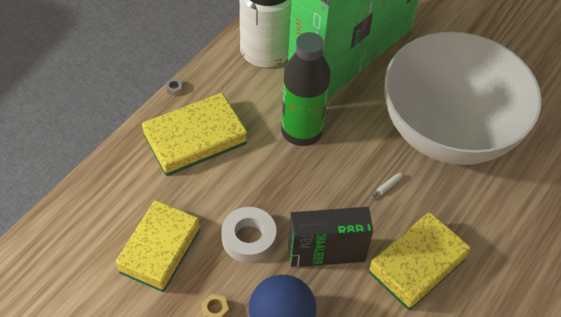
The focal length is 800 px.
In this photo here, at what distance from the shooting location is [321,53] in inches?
34.05

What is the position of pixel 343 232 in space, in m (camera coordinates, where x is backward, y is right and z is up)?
(-0.827, 0.065, -0.076)

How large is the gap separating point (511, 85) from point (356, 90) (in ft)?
0.631

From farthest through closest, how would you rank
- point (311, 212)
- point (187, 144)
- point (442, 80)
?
point (442, 80) → point (187, 144) → point (311, 212)

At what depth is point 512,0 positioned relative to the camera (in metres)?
1.133

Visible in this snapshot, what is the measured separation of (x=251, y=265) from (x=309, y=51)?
0.242m

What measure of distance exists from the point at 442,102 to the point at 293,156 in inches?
8.21

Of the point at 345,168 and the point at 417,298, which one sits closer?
the point at 417,298

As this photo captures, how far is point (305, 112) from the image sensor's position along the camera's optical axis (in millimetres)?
922

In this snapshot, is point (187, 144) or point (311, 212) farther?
point (187, 144)

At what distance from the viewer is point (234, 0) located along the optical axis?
214.9cm

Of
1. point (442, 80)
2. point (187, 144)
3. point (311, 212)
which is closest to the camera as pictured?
point (311, 212)

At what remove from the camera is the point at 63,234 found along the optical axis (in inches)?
35.26

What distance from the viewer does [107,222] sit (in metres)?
0.907

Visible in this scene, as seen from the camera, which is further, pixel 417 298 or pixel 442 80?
pixel 442 80

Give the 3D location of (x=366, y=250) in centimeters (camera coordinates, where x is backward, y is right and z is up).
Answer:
(-86.6, 9.3, -10.0)

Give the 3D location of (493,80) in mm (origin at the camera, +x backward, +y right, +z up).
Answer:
(-1002, 267, 98)

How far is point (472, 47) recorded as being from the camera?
0.998 meters

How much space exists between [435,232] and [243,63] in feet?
1.130

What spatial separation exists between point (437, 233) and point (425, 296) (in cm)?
7.0

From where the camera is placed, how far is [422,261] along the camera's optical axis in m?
0.860

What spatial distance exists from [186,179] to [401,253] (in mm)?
265

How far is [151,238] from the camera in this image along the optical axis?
0.865m
